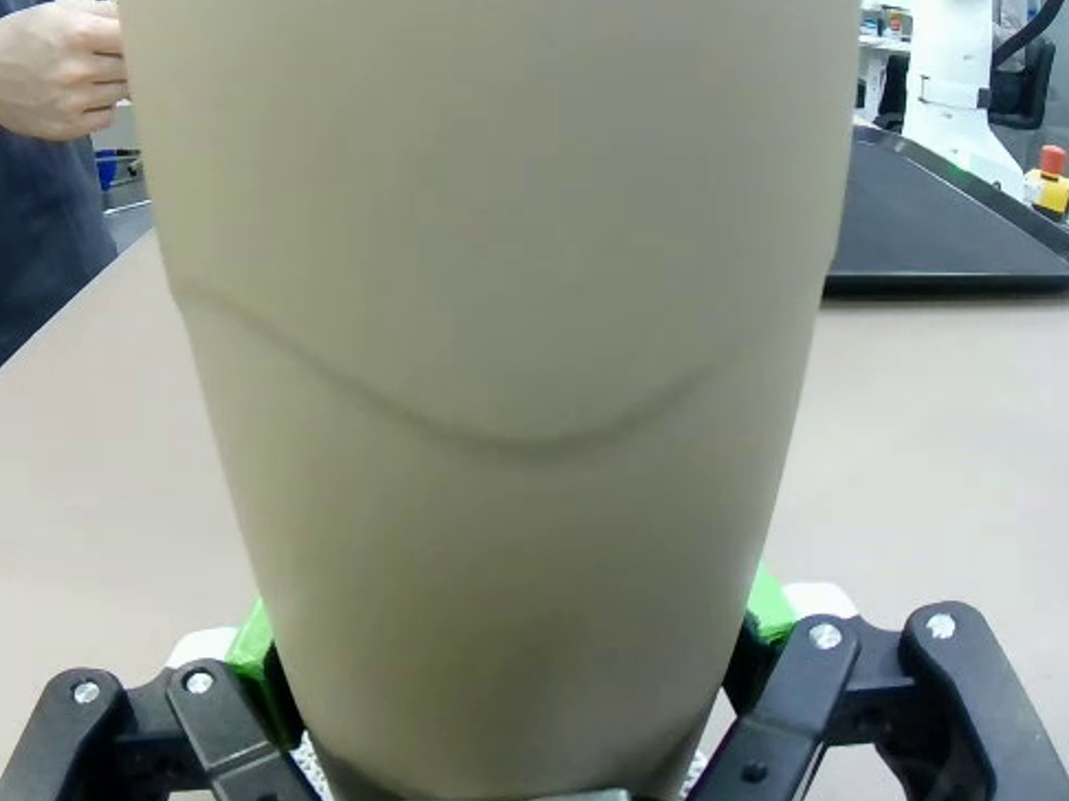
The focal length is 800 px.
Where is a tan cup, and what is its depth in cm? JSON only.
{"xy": [489, 42], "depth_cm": 5.0}
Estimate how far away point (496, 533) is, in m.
0.07
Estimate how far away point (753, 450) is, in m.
0.07
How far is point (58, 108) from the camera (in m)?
0.43
